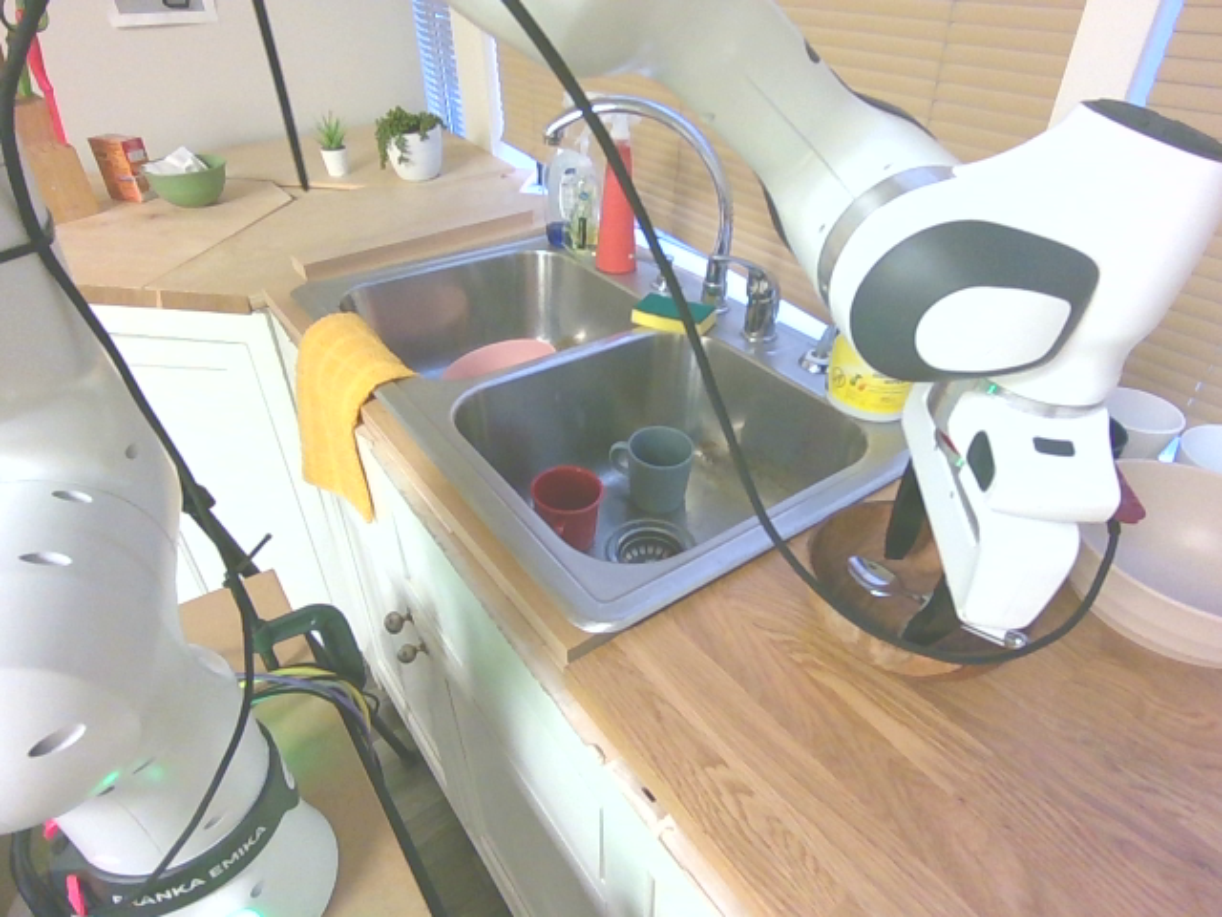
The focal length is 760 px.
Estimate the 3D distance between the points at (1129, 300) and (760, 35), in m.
0.212
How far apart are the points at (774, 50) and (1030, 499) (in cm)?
25.5
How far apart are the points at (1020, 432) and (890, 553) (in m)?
0.214
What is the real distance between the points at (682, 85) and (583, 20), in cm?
13.3
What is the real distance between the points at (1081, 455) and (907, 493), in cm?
17.0
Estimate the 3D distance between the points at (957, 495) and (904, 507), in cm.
10.5
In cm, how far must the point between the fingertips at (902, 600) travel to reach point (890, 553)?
4.1
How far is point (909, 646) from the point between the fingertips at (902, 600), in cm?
5.1
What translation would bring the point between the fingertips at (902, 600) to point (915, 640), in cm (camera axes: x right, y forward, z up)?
-1.1, -5.1, -1.8
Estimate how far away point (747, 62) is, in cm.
36.5
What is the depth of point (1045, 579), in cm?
39.9
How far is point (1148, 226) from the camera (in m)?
0.328
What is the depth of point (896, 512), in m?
0.575
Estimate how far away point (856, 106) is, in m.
0.400
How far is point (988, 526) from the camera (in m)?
0.399
